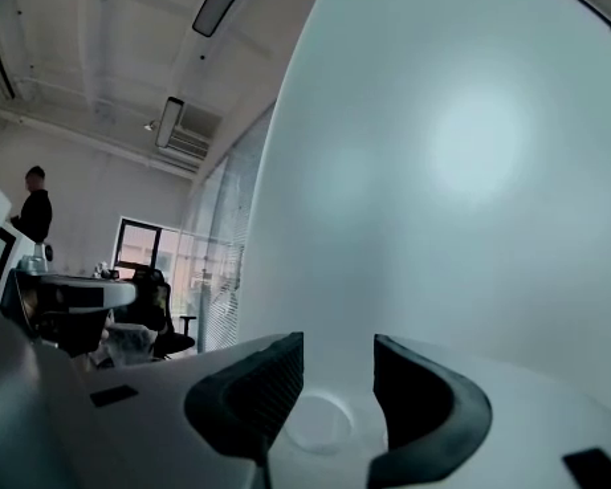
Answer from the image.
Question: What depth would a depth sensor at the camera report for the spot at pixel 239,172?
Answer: The depth is 155 cm.

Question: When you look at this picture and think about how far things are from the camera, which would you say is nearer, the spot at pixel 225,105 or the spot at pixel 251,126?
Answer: Going with the spot at pixel 251,126.

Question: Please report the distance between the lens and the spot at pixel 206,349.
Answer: Close to 154 cm.

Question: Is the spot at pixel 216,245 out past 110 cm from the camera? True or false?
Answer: true

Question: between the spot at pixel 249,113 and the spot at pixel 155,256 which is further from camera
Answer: Looks like the spot at pixel 155,256.

